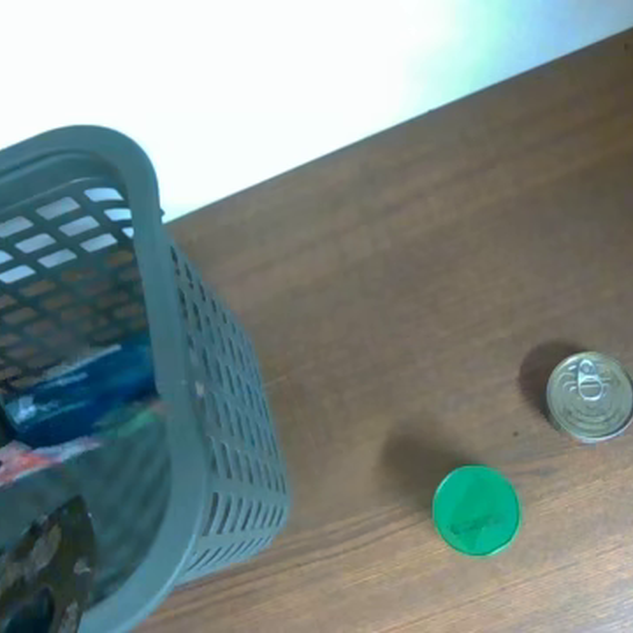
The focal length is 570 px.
**Question:** Were the photo reflected across its vertical midline, where would the green-lidded jar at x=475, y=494 end up, left or right?
a. right
b. left
**Answer:** b. left

**Question:** If the right half of the photo were blacked out, could you still see the green-lidded jar?
a. no
b. yes
**Answer:** a. no

